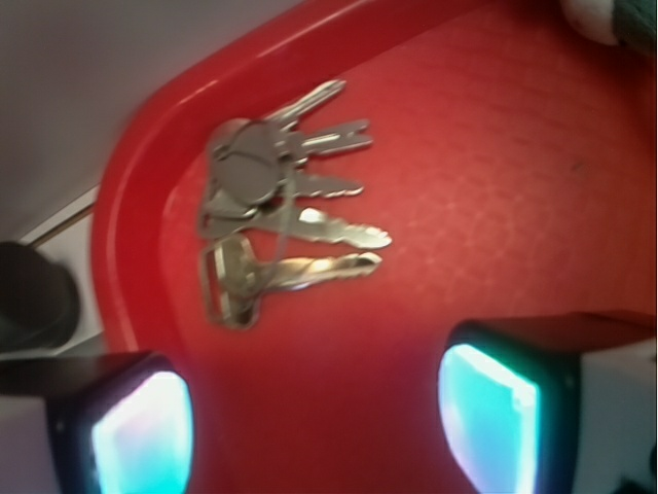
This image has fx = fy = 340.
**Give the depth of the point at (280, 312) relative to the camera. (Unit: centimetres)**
I'd estimate 10.3cm.

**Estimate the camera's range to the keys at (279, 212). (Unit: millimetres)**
Roughly 103mm.

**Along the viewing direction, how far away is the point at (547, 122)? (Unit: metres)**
I'd estimate 0.091m.

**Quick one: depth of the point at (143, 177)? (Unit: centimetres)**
Depth: 10.9cm.

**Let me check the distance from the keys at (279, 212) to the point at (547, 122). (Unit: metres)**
About 0.081m, straight-line.

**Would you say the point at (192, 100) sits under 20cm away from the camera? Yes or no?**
Yes.

